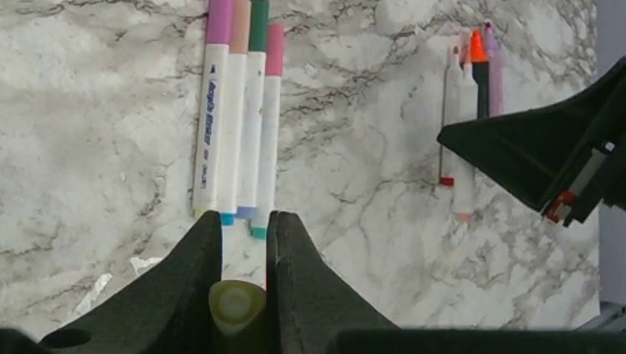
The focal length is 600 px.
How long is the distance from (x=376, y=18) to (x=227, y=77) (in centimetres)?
14.9

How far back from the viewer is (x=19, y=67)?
243 millimetres

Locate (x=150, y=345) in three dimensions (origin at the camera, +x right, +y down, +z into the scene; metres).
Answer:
(-0.019, 0.019, 0.068)

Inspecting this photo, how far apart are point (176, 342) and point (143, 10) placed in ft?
0.802

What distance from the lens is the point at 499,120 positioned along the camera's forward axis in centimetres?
37.8

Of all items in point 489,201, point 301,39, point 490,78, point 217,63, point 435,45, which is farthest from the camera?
point 489,201

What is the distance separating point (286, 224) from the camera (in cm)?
13.3

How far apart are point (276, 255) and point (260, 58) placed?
23.2cm

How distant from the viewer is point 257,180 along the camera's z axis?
13.03 inches

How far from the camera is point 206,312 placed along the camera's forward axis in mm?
101

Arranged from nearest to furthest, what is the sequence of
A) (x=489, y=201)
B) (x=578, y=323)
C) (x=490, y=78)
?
(x=490, y=78)
(x=489, y=201)
(x=578, y=323)

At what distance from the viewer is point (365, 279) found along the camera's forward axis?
0.419 metres

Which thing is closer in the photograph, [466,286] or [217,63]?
[217,63]

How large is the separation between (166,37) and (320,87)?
11.5 cm

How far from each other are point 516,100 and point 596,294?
0.309m

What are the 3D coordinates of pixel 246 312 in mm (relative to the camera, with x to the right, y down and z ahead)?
(-12, 23, 104)

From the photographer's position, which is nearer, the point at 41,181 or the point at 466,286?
the point at 41,181

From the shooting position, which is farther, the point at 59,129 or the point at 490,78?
the point at 490,78

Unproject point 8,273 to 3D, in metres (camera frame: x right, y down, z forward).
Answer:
(-0.129, 0.041, 0.245)

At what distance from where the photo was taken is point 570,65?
66.5 centimetres

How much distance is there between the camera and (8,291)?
245 millimetres

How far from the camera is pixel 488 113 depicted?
1.664 feet

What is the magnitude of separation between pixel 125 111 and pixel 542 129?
0.790 ft
